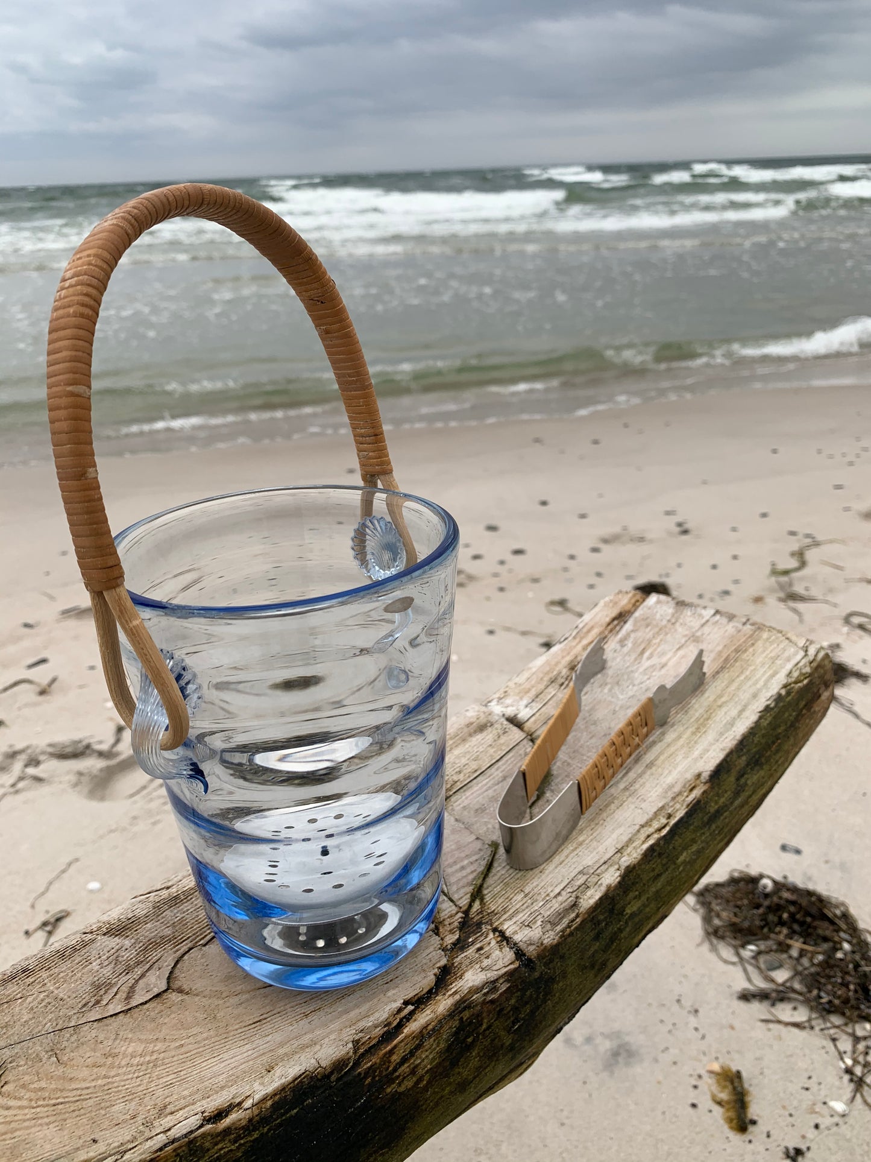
Input: Compare the real-world size of the woven cane wrapping @ column 76, row 402 and the blue glass rim. Which is larger? Return JSON.
Output: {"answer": "woven cane wrapping"}
Input: Is the blue glass base nearer the camera than the woven cane wrapping @ column 76, row 402, or is it the reverse? Return JSON.
Output: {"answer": "woven cane wrapping"}
Input: what is distance of the blue glass rim to the camera
Give it in cm. Return JSON.
Output: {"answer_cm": 37.2}
